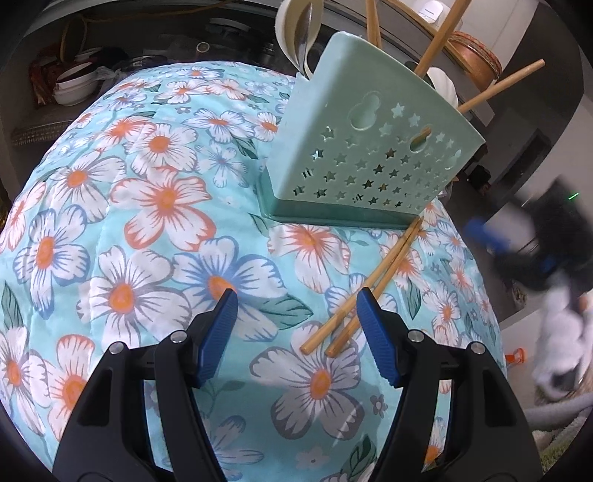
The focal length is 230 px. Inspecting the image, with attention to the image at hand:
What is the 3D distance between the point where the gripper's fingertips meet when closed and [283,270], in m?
0.022

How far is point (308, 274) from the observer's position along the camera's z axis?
0.152m

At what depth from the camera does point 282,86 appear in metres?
0.320

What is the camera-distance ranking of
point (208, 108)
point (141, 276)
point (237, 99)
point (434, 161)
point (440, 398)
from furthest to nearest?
1. point (237, 99)
2. point (208, 108)
3. point (434, 161)
4. point (440, 398)
5. point (141, 276)

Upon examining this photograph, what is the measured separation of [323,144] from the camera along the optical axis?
0.437ft

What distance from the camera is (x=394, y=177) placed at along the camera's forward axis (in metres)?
0.175

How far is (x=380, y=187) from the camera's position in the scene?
18.3 centimetres

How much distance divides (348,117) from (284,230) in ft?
0.293

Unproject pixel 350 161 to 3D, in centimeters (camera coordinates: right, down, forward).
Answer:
(3.7, -5.2, 15.0)

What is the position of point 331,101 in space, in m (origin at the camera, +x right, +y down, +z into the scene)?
(0.018, -0.073, 0.108)

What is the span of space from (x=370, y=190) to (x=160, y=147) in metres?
0.178

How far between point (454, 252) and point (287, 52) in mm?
305

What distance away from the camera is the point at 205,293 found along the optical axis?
0.115 m

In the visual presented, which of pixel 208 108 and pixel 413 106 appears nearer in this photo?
pixel 413 106

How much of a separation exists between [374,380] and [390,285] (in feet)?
0.274

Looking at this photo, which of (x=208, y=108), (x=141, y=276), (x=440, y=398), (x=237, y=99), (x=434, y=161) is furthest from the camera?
(x=237, y=99)

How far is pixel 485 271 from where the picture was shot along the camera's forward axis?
59.33 inches

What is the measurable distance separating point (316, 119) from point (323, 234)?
89mm

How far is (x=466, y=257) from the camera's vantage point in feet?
0.886

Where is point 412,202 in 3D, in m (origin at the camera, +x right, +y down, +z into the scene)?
(0.120, -0.035, 0.216)

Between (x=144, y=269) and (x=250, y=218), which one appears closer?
(x=144, y=269)

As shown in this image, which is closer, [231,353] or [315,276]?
[231,353]

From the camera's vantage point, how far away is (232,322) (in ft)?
0.339

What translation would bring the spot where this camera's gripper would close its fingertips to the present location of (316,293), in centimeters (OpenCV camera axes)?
(1.3, 0.3, 1.6)

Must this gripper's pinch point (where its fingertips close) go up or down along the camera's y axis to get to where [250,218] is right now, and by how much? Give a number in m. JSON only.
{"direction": "up", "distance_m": 0.047}

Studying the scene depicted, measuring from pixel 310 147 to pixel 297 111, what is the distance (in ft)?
0.090

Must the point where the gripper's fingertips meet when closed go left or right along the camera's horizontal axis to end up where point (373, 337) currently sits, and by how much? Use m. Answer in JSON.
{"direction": "right", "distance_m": 0.033}
